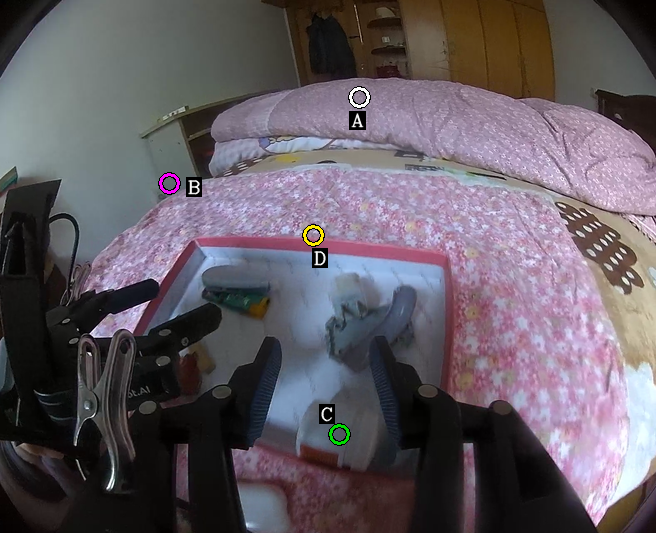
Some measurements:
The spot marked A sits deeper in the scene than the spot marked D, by 297 millimetres.
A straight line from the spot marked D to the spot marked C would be 231 millimetres long.
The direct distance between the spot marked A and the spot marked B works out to 1352 millimetres.
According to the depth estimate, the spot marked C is 120 millimetres from the camera.
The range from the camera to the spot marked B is 1372 millimetres.
